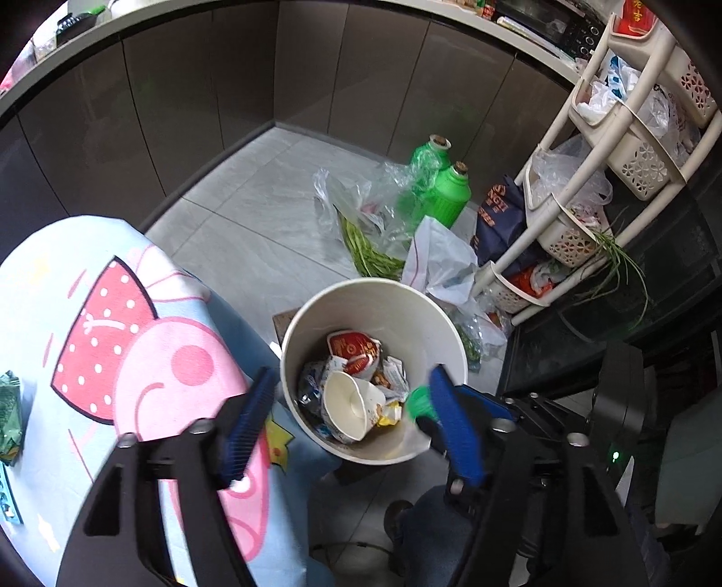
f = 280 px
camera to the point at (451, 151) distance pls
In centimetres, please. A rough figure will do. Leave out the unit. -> 95
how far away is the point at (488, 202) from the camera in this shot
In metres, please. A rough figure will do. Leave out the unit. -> 0.73
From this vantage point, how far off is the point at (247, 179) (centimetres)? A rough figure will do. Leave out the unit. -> 99
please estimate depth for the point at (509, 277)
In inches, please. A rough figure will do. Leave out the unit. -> 29
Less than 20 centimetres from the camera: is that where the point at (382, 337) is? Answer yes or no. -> No
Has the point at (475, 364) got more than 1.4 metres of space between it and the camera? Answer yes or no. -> No
